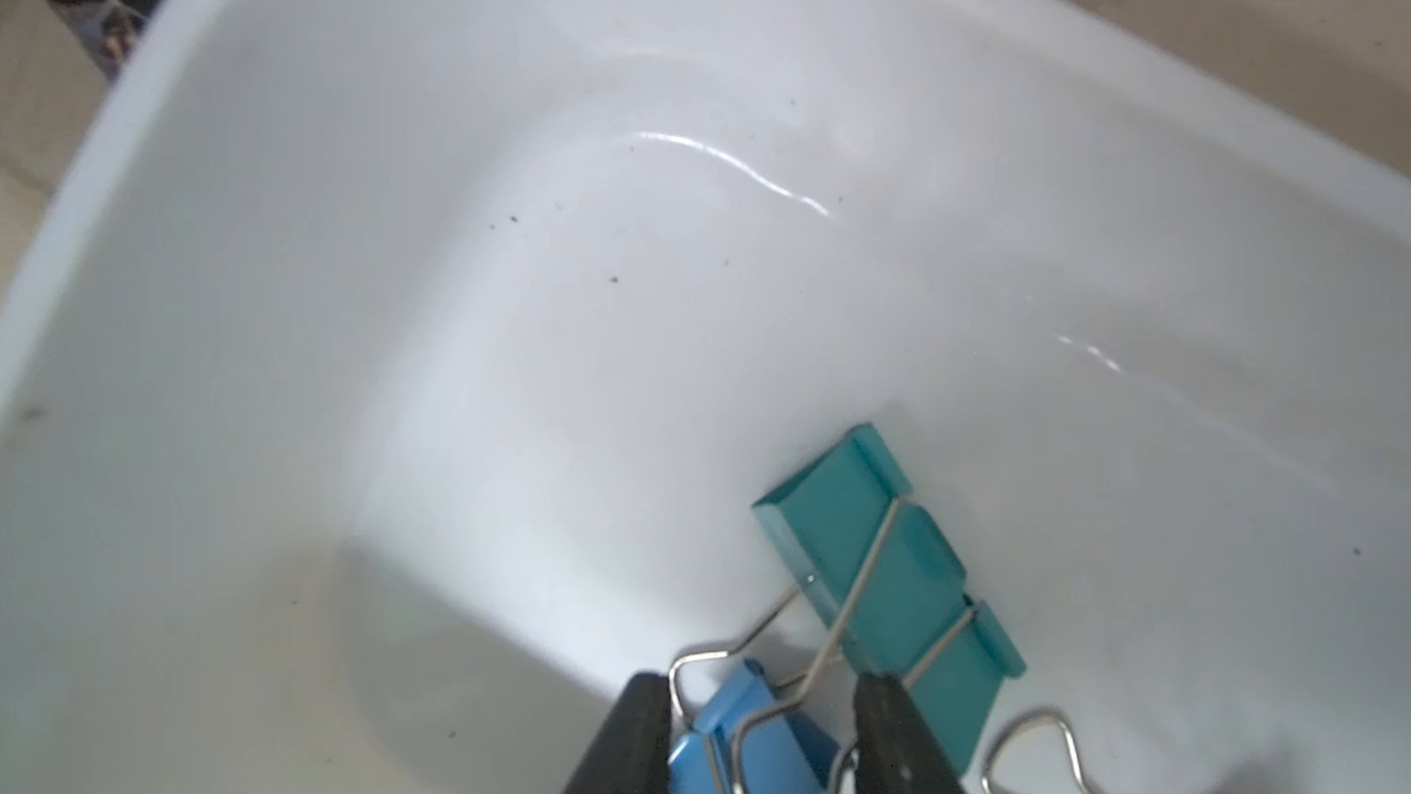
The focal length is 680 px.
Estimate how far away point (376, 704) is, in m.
0.138
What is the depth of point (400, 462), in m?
0.133
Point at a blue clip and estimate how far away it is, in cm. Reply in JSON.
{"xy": [925, 634], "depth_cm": 12.6}
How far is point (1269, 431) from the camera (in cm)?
13.1
